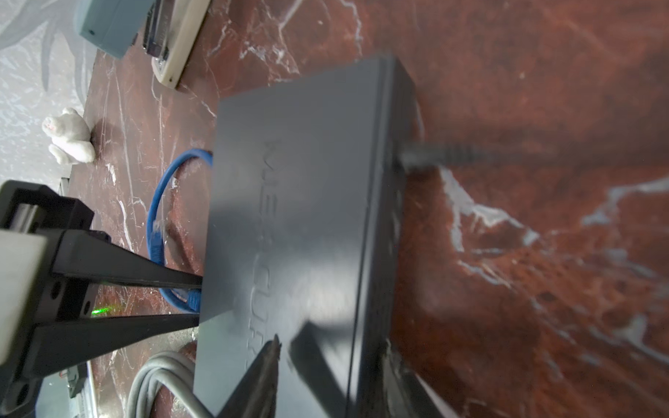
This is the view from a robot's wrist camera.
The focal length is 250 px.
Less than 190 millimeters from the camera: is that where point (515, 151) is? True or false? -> True.
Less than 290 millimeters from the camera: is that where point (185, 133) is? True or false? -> True.
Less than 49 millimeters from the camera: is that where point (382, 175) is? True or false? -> False.
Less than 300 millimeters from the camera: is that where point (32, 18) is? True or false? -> False.
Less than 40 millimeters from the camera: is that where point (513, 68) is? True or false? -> False.
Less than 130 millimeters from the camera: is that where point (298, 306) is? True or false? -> True.
